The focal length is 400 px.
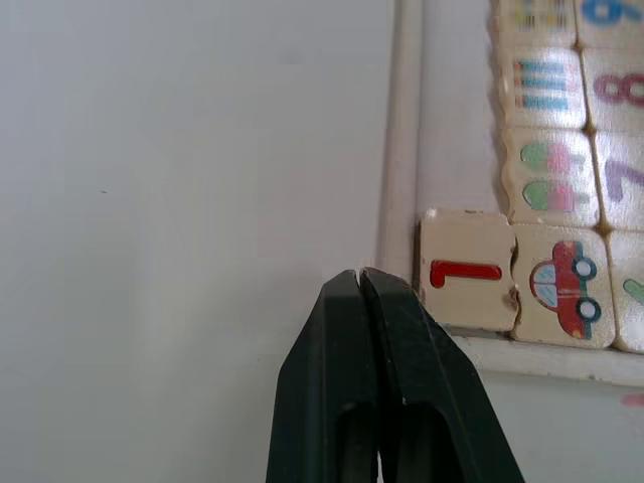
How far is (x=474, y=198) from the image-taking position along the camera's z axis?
124 mm

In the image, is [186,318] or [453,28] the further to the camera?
[453,28]

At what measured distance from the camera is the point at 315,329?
73 millimetres

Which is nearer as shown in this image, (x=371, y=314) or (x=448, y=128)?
(x=371, y=314)

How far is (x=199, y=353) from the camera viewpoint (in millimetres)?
112

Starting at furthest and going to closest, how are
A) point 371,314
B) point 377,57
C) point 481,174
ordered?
point 377,57
point 481,174
point 371,314

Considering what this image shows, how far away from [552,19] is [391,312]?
14.2 centimetres

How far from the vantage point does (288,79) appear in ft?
0.482

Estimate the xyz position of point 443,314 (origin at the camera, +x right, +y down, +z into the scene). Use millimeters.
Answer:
(34, 20, 110)

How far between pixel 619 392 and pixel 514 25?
12.8 cm

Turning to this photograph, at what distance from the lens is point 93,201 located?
13.1cm

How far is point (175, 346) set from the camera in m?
0.113

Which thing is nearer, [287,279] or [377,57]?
[287,279]

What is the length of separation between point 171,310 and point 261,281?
0.028 meters

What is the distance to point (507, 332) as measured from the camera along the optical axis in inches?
4.33

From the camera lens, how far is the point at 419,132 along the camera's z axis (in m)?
0.135

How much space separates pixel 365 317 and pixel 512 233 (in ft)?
0.219

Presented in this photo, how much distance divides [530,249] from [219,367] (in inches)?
3.77

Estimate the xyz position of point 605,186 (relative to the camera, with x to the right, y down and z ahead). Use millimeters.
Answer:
(87, -17, 121)

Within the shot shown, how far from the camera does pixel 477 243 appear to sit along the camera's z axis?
117mm

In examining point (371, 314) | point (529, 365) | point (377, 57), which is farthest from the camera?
point (377, 57)

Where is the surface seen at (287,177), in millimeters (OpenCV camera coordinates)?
(-12, -21, 132)

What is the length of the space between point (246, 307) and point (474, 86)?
4.32 inches
